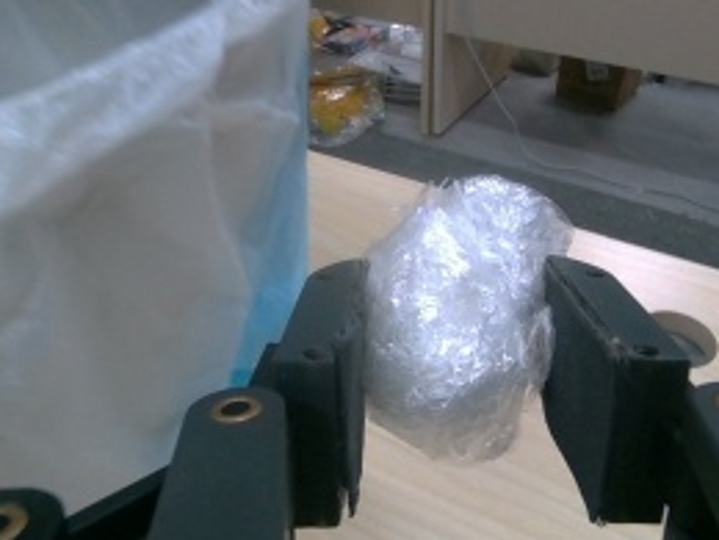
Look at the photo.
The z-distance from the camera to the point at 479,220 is 12.0 centimetres.
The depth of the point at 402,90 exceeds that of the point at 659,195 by 45.0 centimetres.
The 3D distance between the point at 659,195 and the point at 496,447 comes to 167.2 centimetres.
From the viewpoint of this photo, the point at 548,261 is 10.7 centimetres away.
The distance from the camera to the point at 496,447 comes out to 9.6 centimetres.
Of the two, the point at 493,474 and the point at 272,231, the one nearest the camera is the point at 272,231.
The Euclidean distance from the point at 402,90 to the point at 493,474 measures 183.8 centimetres.
